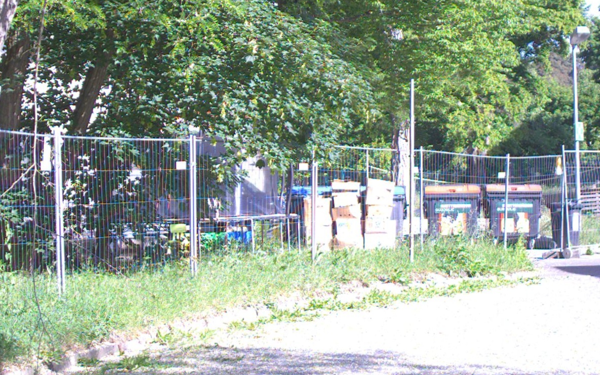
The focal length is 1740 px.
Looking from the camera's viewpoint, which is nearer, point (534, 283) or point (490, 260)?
point (534, 283)

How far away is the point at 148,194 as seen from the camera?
2289 centimetres

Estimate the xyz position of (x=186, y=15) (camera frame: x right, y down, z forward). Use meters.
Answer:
(-1.39, -2.07, 21.15)

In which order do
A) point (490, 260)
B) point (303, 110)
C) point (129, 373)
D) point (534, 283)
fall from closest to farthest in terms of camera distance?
point (129, 373) < point (303, 110) < point (534, 283) < point (490, 260)

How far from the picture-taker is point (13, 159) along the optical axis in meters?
23.3

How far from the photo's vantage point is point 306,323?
17964 millimetres

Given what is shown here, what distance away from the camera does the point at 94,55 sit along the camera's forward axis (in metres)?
22.0

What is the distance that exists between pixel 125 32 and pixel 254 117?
2.99m

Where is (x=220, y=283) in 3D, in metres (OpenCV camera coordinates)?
(-0.90, 1.07, 19.50)

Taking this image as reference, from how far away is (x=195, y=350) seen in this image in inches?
601

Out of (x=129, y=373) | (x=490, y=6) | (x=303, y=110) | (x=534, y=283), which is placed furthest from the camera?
(x=490, y=6)

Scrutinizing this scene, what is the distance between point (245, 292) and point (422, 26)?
68.6 ft

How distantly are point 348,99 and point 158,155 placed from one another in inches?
97.8

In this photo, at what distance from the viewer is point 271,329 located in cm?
1744

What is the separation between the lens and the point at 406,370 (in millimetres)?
13567

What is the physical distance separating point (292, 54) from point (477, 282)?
497cm

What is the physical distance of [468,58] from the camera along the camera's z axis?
133 ft

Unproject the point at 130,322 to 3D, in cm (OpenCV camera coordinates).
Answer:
(-162, 128, 1657)

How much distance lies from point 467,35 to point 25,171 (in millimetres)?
17804

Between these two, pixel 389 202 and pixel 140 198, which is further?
pixel 389 202

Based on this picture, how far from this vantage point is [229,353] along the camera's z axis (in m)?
14.9

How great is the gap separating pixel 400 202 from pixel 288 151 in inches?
673

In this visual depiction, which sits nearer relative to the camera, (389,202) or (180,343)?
(180,343)
